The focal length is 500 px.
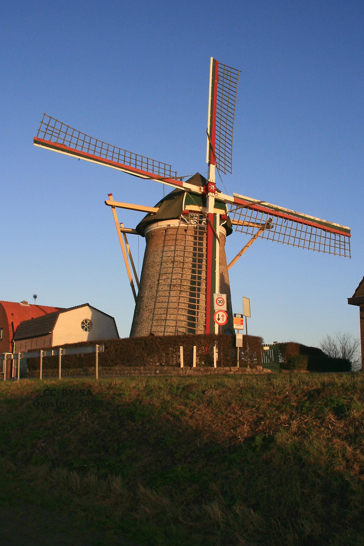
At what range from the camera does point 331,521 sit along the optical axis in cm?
581

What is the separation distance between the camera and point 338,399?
8809 millimetres

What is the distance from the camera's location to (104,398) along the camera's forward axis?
13295 mm

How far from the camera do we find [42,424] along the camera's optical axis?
12720mm

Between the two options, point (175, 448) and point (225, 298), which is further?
point (225, 298)

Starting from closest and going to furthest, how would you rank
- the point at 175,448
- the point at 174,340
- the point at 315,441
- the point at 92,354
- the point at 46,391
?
1. the point at 315,441
2. the point at 175,448
3. the point at 46,391
4. the point at 174,340
5. the point at 92,354

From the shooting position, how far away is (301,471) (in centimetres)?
688

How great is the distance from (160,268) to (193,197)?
162 inches

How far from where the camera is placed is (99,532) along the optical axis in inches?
268

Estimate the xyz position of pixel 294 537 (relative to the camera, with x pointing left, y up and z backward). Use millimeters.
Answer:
(-1290, -3048, -5711)

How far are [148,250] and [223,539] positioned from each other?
21538mm

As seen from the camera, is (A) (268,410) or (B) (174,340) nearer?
(A) (268,410)

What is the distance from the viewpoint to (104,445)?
10197 mm

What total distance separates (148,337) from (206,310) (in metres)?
3.29

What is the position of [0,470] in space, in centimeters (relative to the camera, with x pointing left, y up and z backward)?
(390, -424, -1080)

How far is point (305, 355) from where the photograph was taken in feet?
83.2

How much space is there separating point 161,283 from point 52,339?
13.4 metres

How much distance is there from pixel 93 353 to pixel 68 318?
42.1ft

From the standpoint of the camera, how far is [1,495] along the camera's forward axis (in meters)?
9.06

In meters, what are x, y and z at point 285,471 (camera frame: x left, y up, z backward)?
(-1.46, -2.79, -6.99)

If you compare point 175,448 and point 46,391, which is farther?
point 46,391

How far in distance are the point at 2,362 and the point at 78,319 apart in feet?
26.7

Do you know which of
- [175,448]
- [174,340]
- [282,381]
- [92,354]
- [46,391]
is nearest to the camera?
[175,448]
